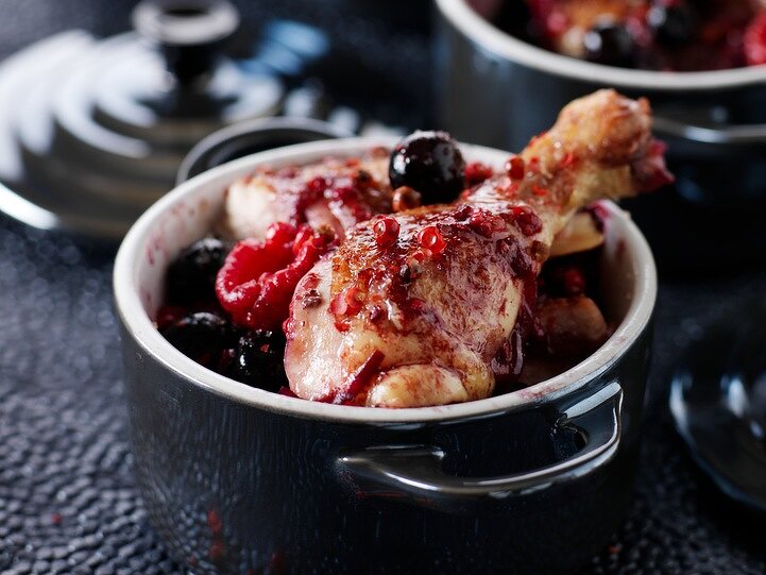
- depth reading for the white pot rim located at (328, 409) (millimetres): 417
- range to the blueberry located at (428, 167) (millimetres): 465
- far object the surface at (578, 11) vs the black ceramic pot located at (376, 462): surface at (578, 11)
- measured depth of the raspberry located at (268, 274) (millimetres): 460
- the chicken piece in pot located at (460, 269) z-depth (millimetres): 436
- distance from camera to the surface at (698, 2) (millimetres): 578
